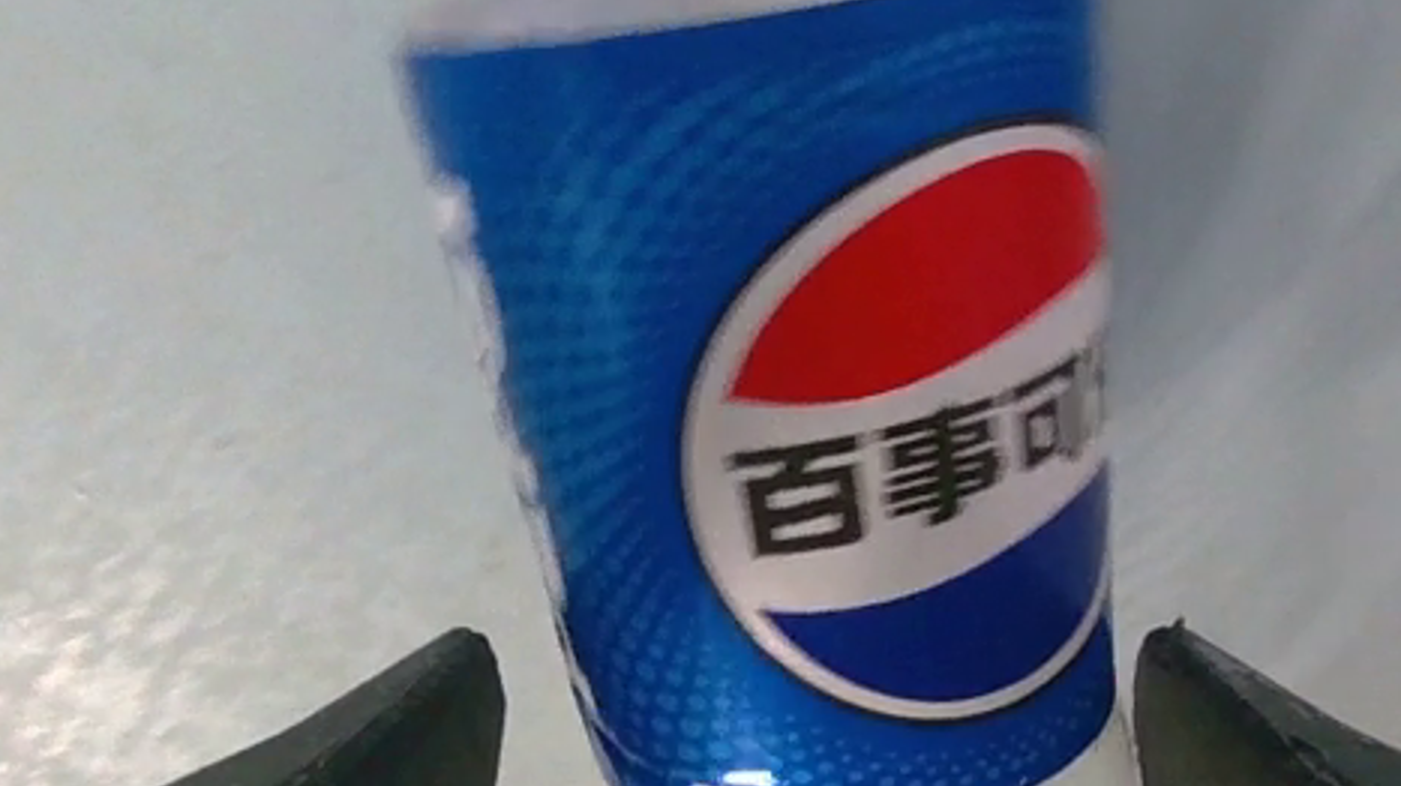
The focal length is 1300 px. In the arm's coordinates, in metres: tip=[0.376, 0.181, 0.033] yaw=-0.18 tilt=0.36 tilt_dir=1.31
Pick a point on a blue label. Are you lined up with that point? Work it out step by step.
Blue label: at (826, 403)
Going straight down, the gripper lands at: (811, 649)
Gap right in the picture ≈ 0.001 m
Gap up in the picture ≈ 0.046 m
Picture right, in the arm's axes = (cos(yaw), sin(yaw)) = (cos(-0.18), sin(-0.18)) = (0.984, -0.179)
Picture up, in the arm's axes = (-sin(yaw), cos(yaw)) = (0.179, 0.984)
Move = gap right × picture right + gap up × picture up = 0.001 × (0.984, -0.179) + 0.046 × (0.179, 0.984) = (0.009, 0.045) m
New position = tip + move = (0.376, 0.181) + (0.009, 0.045) = (0.385, 0.226) m
Length of the move = √(0.009² + 0.045²) = 0.046 m
Lined up (within 0.02 m)? 0.046 ≥ 0.02, so no
